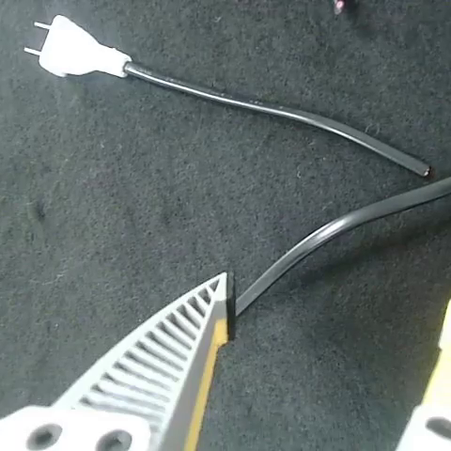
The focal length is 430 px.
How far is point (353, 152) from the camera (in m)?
0.15
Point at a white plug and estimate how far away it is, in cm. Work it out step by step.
Location: (69, 51)
Edge pixels: (64, 76), (89, 34)
Apparent size = √((89 − 64)² + (76 − 34)²) = 49 px
Real size ≈ 2.1 cm
Distance = focal length × real size ÷ apparent size = 430 × 2.1 ÷ 49 = 18.4 cm
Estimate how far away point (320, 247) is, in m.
0.15
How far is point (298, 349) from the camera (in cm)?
14.9
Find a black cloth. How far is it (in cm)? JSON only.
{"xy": [116, 192], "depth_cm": 18.0}
